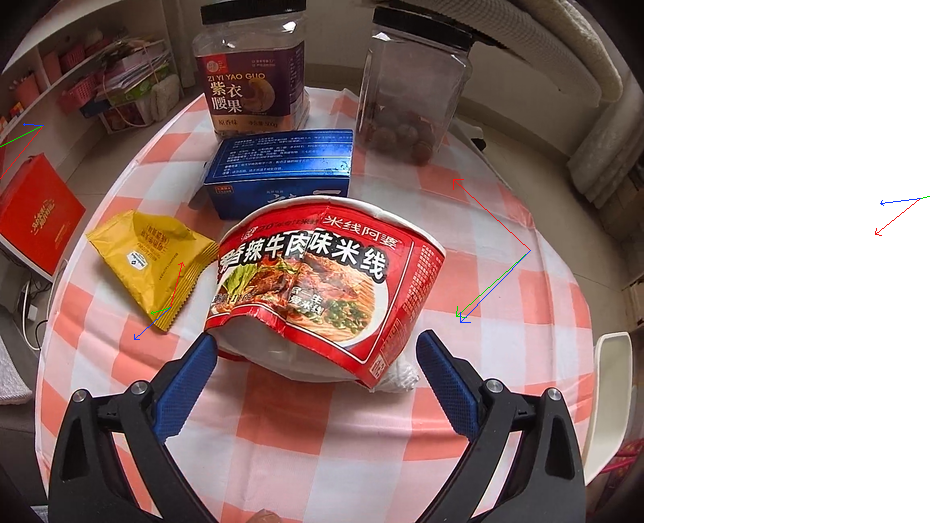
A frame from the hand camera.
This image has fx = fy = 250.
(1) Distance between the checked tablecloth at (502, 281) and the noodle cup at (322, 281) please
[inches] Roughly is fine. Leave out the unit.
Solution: 7
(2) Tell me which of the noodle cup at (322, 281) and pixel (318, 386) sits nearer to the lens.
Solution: noodle cup at (322, 281)
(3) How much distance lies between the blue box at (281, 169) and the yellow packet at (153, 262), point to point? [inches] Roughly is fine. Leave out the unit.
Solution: 5
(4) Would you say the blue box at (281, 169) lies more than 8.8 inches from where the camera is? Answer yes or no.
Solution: no
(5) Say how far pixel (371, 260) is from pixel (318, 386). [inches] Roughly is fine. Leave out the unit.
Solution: 3
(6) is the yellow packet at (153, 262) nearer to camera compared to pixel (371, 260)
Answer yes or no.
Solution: no
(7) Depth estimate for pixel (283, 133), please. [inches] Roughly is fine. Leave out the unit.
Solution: 7
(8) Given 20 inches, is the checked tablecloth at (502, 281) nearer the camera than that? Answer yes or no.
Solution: yes
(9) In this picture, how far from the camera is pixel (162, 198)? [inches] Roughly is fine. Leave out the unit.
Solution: 8
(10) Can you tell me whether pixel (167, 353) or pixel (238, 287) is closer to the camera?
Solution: pixel (238, 287)
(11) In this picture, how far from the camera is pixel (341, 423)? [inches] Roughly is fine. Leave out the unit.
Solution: 5
